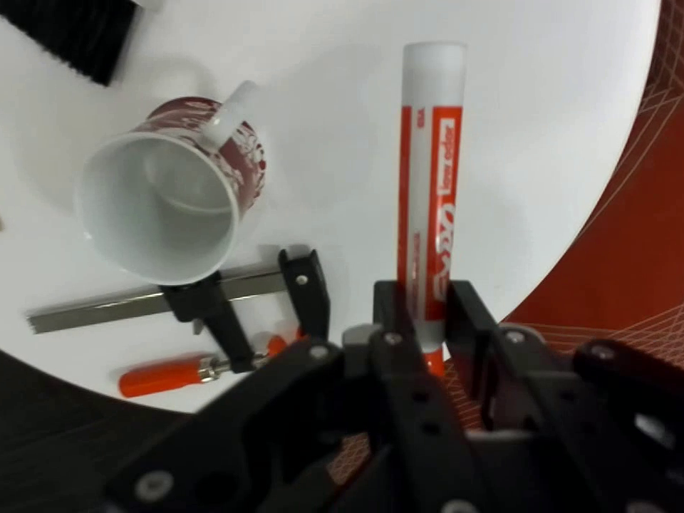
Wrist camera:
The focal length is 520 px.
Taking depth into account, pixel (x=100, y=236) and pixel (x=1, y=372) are 60.4 inches apart.
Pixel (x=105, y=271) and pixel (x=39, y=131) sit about 4.6 inches from each other.
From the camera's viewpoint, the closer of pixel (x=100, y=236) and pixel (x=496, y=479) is pixel (x=496, y=479).
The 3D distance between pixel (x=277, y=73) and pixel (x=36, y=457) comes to 72.8 inches.
